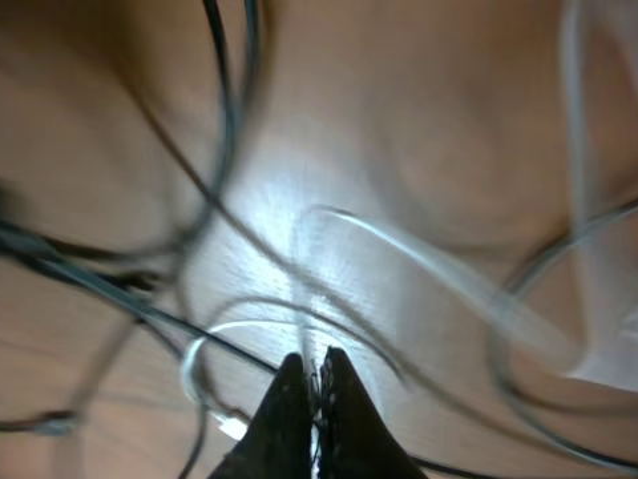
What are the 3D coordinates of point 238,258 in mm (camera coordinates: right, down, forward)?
(-43, 10, 230)

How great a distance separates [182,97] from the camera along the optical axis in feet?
0.653

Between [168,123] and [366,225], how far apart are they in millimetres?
107

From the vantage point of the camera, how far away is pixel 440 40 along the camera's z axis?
0.551 feet

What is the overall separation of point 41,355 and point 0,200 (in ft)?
0.388

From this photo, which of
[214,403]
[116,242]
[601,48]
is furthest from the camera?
[214,403]

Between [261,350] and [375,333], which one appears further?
[261,350]

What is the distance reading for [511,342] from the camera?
0.217m

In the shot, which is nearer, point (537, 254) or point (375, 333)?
point (537, 254)

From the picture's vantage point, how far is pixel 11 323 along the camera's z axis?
292 millimetres

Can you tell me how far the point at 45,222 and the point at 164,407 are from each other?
0.144 m

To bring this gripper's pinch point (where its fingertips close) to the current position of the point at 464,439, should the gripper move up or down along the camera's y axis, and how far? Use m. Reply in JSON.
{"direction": "down", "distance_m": 0.080}

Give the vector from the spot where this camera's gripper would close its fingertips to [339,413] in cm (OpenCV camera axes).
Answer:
(0.6, -0.8, -2.8)

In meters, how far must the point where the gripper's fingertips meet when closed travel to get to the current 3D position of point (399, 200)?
0.122

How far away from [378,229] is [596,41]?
11.0 cm

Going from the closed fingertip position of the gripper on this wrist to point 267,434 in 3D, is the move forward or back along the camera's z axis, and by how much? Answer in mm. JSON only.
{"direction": "back", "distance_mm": 34}

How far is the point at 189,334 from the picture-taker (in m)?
0.260

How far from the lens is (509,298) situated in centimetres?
20.7

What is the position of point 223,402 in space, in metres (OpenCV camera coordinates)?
(-0.062, 0.106, 0.279)

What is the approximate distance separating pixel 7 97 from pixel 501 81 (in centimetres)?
24.0

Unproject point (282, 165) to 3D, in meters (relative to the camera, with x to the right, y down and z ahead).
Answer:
(-0.017, -0.035, 0.203)

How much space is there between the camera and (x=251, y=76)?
18.8 centimetres

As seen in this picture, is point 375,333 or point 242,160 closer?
point 242,160

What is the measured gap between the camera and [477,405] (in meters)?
0.237

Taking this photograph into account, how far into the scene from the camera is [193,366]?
27.1 cm

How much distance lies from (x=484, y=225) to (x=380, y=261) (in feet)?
0.165

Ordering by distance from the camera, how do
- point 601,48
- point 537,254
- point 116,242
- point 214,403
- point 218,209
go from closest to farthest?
point 601,48
point 537,254
point 218,209
point 116,242
point 214,403
